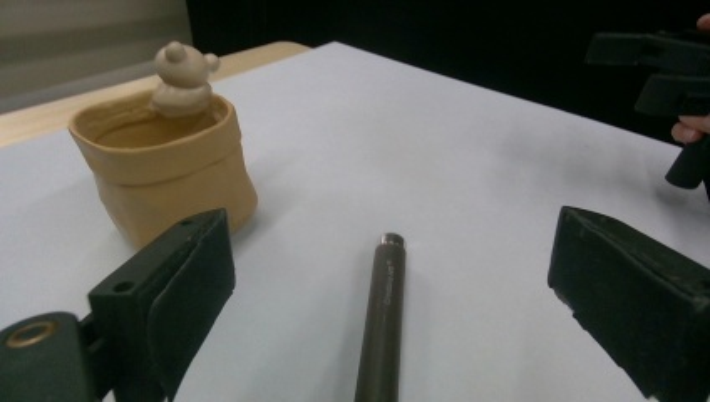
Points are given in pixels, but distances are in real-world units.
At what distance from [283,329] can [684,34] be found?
0.371 meters

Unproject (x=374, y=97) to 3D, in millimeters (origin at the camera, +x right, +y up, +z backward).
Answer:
(22, 122, -429)

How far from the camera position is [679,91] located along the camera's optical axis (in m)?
0.215

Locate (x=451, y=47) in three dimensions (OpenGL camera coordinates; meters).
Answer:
(0.276, 0.443, -1.044)

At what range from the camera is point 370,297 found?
0.625ft

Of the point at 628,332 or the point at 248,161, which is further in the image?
the point at 248,161

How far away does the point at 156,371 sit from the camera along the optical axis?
0.061m

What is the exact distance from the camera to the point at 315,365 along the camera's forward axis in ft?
0.570

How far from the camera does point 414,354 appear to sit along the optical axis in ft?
0.606

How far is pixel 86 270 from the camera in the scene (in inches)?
7.79

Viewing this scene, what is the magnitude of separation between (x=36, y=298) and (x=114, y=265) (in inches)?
1.40

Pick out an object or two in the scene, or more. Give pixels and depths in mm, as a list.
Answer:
- pot [163,164]: 169 mm
- handle [382,319]: 178 mm

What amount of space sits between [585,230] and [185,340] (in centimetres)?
8.8

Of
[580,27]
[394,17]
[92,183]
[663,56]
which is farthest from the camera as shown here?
[394,17]

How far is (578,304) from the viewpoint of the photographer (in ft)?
0.278

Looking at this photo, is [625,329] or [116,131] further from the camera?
[116,131]

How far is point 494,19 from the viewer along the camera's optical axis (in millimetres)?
935

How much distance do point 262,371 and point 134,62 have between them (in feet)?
5.367
